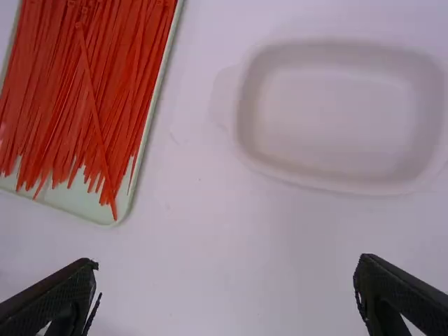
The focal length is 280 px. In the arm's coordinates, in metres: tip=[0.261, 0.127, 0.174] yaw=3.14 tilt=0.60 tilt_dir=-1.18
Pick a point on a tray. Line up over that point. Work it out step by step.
Tray: at (105, 208)
Where the gripper would land: (277, 221)
Error right in the image ≈ -0.217 m
Error up in the image ≈ 0.015 m
Image right, in the arm's axes = (cos(yaw), sin(yaw)) = (cos(3.14), sin(3.14)) = (-1.000, 0.002)
Image up, in the arm's axes = (-sin(yaw), cos(yaw)) = (-0.002, -1.000)
Move = error right × image right + error up × image up = -0.217 × (-1.000, 0.002) + 0.015 × (-0.002, -1.000) = (0.217, -0.015) m
Target = tip + move = (0.261, 0.127) + (0.217, -0.015) = (0.478, 0.112) m
Distance to move = √(0.217² + (-0.015)²) = 0.218 m
Lined up to begin with (within 0.02 m)? 0.218 ≥ 0.02, so no
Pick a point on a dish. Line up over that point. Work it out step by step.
Dish: at (343, 116)
Where the gripper would land: (277, 221)
Error right in the image ≈ 0.071 m
Error up in the image ≈ 0.109 m
Image right, in the arm's axes = (cos(yaw), sin(yaw)) = (cos(3.14), sin(3.14)) = (-1.000, 0.002)
Image up, in the arm's axes = (-sin(yaw), cos(yaw)) = (-0.002, -1.000)
Move = error right × image right + error up × image up = 0.071 × (-1.000, 0.002) + 0.109 × (-0.002, -1.000) = (-0.071, -0.109) m
Target = tip + move = (0.261, 0.127) + (-0.071, -0.109) = (0.190, 0.018) m
Distance to move = √((-0.071)² + (-0.109)²) = 0.130 m
Lined up to begin with (within 0.02 m)? 0.130 ≥ 0.02, so no
